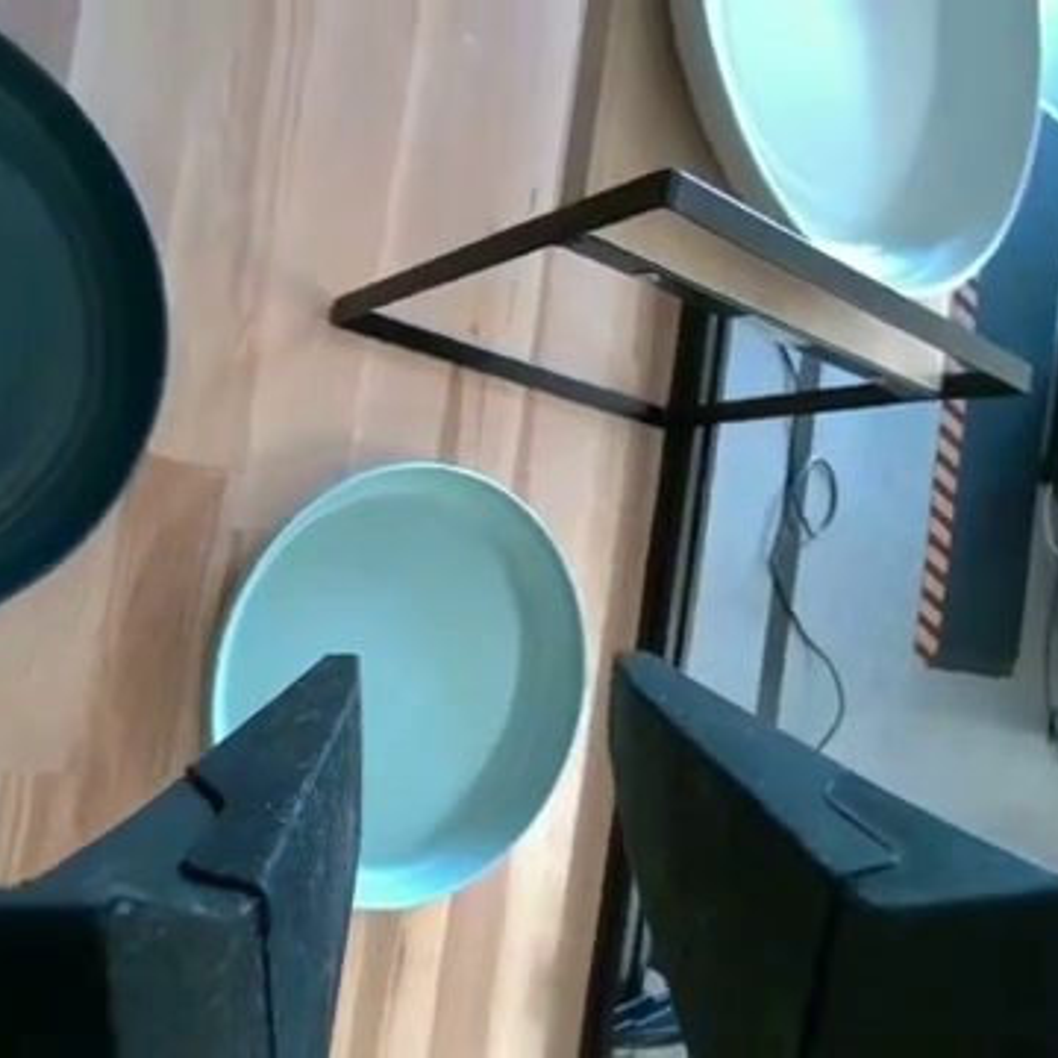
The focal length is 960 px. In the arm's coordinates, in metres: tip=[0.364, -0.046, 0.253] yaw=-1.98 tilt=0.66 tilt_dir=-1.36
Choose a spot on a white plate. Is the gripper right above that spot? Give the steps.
White plate: at (409, 577)
Going straight down, the gripper lands at: (32, 584)
Error right in the image: about 0.157 m
Error up in the image: about -0.001 m
Image right, in the arm's axes = (cos(yaw), sin(yaw)) = (cos(-1.98), sin(-1.98)) = (-0.398, -0.917)
Image up, in the arm's axes = (-sin(yaw), cos(yaw)) = (0.917, -0.398)
Move = error right * image right + error up * image up = 0.157 * (-0.398, -0.917) + (-0.001) * (0.917, -0.398) = (-0.063, -0.144) m
New position = tip + move = (0.364, -0.046) + (-0.063, -0.144) = (0.301, -0.190) m
Length of the move = sqrt((-0.063)^2 + (-0.144)^2) = 0.157 m
Lined up (within 0.02 m)? 0.157 >= 0.02, so no
